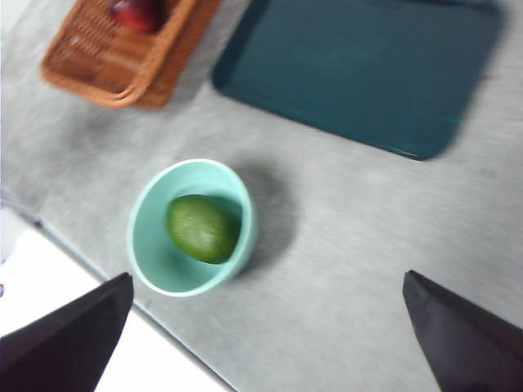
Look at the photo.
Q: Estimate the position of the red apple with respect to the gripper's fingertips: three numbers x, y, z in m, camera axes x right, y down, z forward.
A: (-0.151, -0.239, 0.310)
